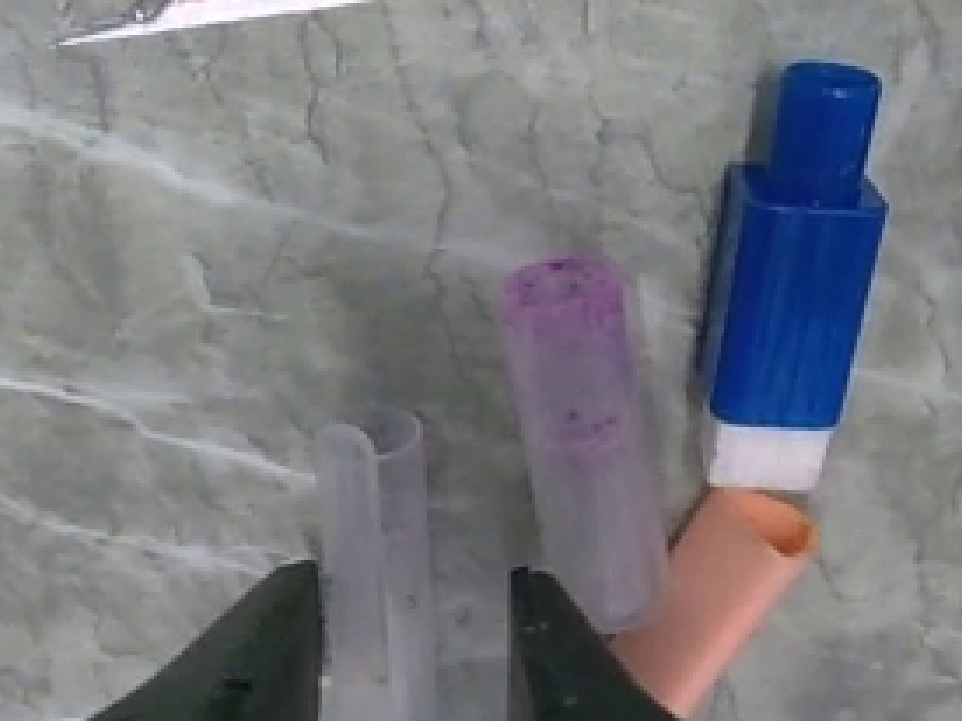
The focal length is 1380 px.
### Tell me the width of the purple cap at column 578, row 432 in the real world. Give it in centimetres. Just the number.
1.3

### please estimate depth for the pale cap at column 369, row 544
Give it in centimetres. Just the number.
15.3

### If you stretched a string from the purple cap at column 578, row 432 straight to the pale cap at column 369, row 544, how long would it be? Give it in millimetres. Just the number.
31

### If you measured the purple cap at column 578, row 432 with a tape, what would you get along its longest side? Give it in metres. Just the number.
0.041

